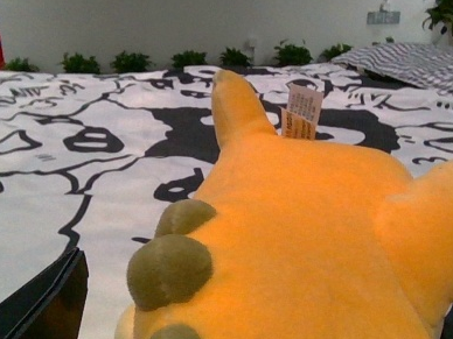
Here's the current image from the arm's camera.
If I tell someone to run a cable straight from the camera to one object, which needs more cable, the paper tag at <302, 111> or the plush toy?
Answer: the paper tag
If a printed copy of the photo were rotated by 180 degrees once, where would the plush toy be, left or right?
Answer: left
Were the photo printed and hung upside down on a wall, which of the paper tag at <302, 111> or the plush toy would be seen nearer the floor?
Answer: the paper tag
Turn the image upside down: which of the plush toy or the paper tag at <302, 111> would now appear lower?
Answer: the paper tag
